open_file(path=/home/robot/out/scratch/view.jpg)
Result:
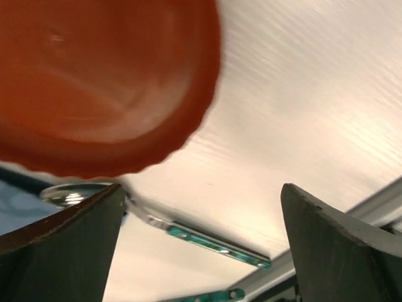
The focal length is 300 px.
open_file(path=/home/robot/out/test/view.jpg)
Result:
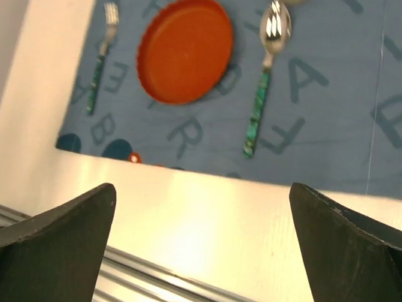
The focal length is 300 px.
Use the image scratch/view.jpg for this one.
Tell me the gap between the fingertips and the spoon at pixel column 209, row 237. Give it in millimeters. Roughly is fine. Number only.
121
